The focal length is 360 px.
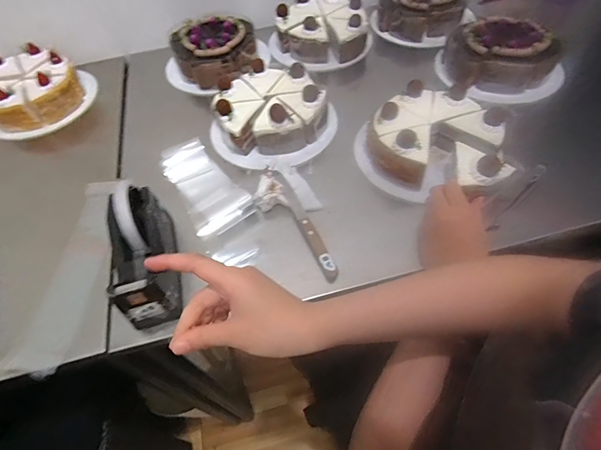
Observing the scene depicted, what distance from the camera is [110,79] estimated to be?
73.5 cm

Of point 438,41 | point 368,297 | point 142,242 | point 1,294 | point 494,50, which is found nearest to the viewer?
point 368,297

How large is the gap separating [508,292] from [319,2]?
0.668 meters

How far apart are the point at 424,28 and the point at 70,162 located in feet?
2.480

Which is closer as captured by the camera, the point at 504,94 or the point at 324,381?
the point at 324,381

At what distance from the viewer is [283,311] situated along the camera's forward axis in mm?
291

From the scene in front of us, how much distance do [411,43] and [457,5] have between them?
101mm

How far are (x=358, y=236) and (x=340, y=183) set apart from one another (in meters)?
0.084

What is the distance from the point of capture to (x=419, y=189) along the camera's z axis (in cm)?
49.5

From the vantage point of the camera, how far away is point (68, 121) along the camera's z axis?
66.2 cm

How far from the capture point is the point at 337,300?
11.98 inches

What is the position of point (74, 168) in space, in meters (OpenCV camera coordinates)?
(-0.468, -0.117, 0.737)

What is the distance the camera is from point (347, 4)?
0.698 m

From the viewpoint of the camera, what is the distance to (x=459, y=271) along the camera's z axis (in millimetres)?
333

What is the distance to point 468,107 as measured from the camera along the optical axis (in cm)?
51.5

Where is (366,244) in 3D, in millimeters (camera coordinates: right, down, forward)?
(89, 26, 480)

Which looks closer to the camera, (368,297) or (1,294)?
(368,297)

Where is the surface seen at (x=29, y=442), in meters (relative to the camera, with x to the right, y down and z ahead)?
(-0.594, 0.479, 0.779)

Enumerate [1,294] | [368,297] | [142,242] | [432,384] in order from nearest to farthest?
[368,297], [432,384], [142,242], [1,294]

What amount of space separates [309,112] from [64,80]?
450 millimetres

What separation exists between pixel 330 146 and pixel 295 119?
0.074 meters

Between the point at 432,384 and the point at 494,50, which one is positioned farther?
the point at 494,50

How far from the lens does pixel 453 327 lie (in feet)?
1.052
